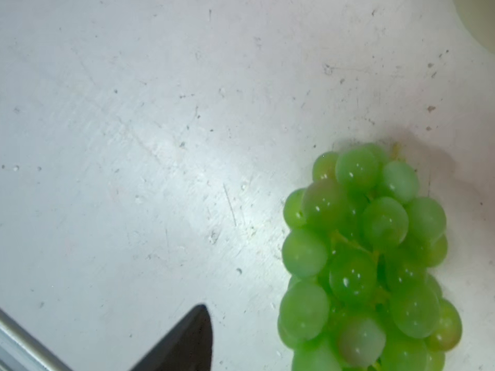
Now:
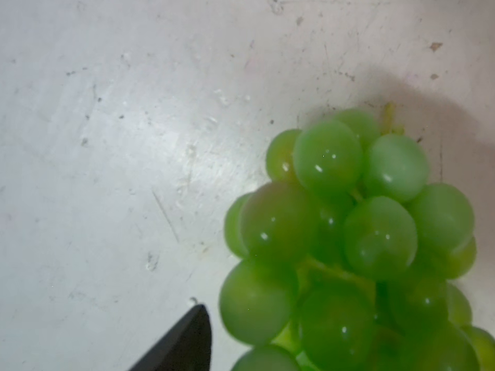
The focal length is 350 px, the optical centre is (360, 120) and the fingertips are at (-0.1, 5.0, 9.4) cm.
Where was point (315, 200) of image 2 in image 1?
[345, 196]
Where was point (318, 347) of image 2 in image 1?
[340, 287]
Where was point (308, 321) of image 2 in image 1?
[335, 271]
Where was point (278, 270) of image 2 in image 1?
[319, 236]
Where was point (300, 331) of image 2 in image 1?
[330, 276]
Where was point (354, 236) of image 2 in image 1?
[368, 220]
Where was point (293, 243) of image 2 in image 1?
[331, 218]
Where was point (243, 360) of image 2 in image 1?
[296, 287]
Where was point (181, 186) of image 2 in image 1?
[244, 183]
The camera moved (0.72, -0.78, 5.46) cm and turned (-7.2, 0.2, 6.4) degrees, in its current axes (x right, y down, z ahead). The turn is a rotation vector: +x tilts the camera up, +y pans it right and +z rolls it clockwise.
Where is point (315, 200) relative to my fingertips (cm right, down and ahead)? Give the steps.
Match in image 1: (345, 196)
Lens distortion: small
Without the rotation = (345, 196) rotated by (7.2, -0.2, -6.4) degrees = (350, 152)
Shift in y = 152 - 200 = -48 px
Pixels from centre = 152 - 120 = 32 px
Depth = (focal length * move down - pixels from centre * move ahead) / shift = (350 * (-0.78) - 32 * 5.46) / (-48) = (-273 - 174.72) / (-48) = -447.72 / (-48) = 9.3 cm
Right of the camera = (x - centre x) * depth / focal length = (315 - 360) * 9.3 / 350 = -1.2 cm
Down from the camera = (y - centre y) * depth / focal length = (200 - 120) * 9.3 / 350 = 2.1 cm
Offset = (right, down, depth) - fingertips = (-1.2, 2.1, 9.3) - (-0.1, 5.0, 9.4) = (-1.1, -2.9, -0.1) cm
Between the fingers? no
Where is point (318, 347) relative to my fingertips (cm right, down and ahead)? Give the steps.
Match in image 1: (340, 287)
Lens distortion: small
Without the rotation = (340, 287) rotated by (7.2, -0.2, -6.4) degrees = (355, 237)
Shift in y = 237 - 347 = -110 px
Pixels from centre = 237 - 120 = 117 px
Depth = (focal length * move down - pixels from centre * move ahead) / shift = (350 * (-0.78) - 117 * 5.46) / (-110) = (-273 - 638.82) / (-110) = -911.82 / (-110) = 8.3 cm
Right of the camera ≈ -1.0 cm
Down from the camera ≈ 5.0 cm
Offset = (right, down, depth) - fingertips = (-1.0, 5.0, 8.3) - (-0.1, 5.0, 9.4) = (-0.9, 0.0, -1.1) cm
Between the fingers? yes
